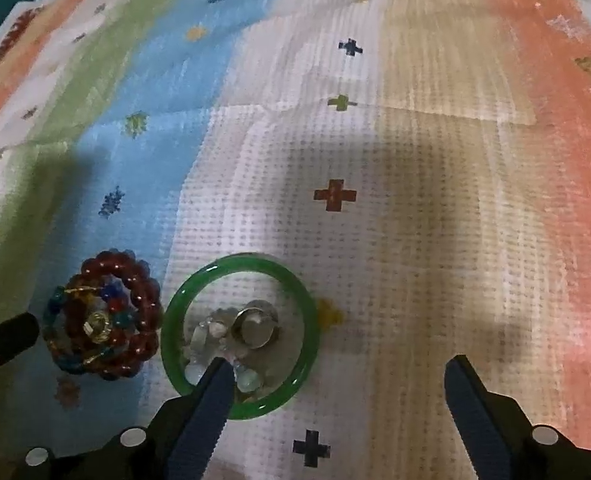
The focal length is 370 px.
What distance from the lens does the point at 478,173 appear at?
0.546ft

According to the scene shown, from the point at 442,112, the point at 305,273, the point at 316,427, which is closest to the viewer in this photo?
the point at 316,427

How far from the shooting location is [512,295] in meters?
0.141

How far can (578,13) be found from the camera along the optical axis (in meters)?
0.225

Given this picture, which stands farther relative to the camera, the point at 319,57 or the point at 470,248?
the point at 319,57

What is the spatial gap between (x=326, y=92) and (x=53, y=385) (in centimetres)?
23.5

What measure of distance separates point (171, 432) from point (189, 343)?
85 millimetres

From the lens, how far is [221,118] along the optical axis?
0.701 ft

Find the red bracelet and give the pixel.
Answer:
(146, 302)

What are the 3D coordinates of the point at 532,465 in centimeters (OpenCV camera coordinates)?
(5.1, 4.9, 5.7)

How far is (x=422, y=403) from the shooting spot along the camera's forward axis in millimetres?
130

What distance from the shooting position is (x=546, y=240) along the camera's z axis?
14.7 cm

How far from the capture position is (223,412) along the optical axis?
0.332 ft

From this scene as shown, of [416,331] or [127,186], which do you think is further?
[127,186]

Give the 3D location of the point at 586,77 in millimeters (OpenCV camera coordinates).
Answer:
(206, -128, 187)

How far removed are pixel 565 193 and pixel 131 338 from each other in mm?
235

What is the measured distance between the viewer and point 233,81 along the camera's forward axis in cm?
22.6

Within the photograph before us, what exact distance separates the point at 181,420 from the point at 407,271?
111mm

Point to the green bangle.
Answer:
(308, 323)
